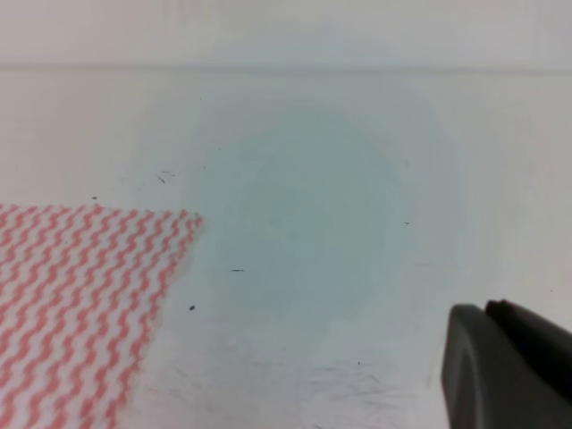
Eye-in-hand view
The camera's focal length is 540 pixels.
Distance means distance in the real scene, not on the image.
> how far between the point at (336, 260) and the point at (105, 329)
About 15.8 cm apart.
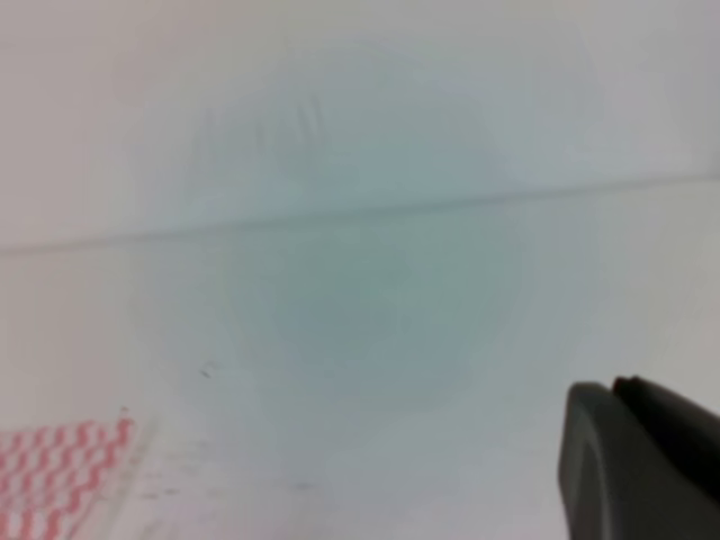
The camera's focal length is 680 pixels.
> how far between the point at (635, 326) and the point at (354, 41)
About 29.5 cm apart.
